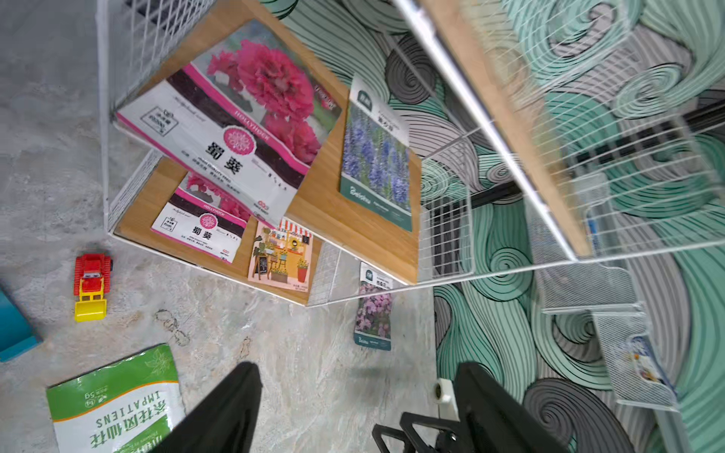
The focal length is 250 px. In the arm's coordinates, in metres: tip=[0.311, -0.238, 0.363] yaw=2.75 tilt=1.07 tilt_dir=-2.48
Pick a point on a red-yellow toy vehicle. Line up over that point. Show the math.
Red-yellow toy vehicle: pixel (94, 265)
Where the gripper would land: (178, 354)
Offset right in the image ~ -0.108 m
Offset up in the image ~ 0.091 m
Image right, in the arm's axes = (cos(yaw), sin(yaw)) = (cos(2.75), sin(2.75)) = (-0.924, 0.382)
Image up, in the arm's axes = (-sin(yaw), cos(yaw)) = (-0.382, -0.924)
Move = offset right * image right + offset up * image up = -0.108 * (-0.924, 0.382) + 0.091 * (-0.382, -0.924) = (0.065, -0.125) m
Target = tip + move = (0.311, -0.238) + (0.065, -0.125) = (0.376, -0.363) m
Length of the move = sqrt(0.065**2 + (-0.125)**2) = 0.141 m
Lined up to begin with (within 0.02 m)? 0.141 >= 0.02, so no
